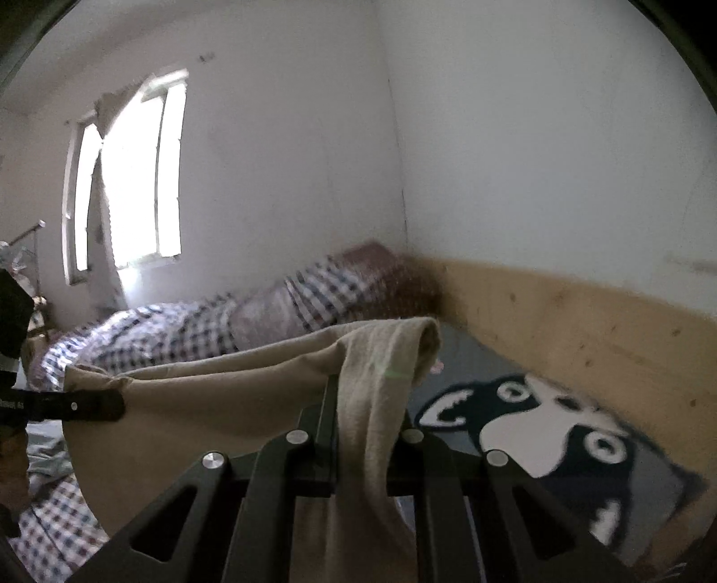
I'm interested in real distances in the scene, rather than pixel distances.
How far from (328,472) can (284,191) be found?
1.319m

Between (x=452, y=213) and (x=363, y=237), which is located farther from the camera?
(x=363, y=237)

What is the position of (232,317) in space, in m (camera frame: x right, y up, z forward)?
(-0.411, -0.021, 0.876)

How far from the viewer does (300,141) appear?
44.92 inches

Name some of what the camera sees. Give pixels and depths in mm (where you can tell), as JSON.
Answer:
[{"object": "grey cartoon-face blanket", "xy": [537, 417], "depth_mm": 339}, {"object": "bright window", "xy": [130, 179]}, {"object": "checked quilt", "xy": [188, 327], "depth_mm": 854}, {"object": "beige garment", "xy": [215, 403], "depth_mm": 143}, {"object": "wooden bed rail", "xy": [582, 323], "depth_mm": 380}]

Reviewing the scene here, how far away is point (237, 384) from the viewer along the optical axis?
0.143 metres

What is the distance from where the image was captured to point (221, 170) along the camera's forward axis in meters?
1.108

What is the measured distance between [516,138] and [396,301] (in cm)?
62.6

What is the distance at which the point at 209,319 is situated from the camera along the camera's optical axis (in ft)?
2.904

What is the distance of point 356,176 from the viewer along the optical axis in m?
1.230

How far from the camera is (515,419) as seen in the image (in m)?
0.358

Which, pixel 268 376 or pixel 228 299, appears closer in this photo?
pixel 268 376

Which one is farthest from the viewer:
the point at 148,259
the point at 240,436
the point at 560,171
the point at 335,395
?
the point at 148,259

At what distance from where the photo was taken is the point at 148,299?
1170mm

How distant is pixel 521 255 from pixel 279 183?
107.7 cm

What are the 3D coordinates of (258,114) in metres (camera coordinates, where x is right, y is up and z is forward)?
(-0.478, 0.988, 1.066)

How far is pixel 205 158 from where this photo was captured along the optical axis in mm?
1076

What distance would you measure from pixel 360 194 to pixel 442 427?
1.132 meters
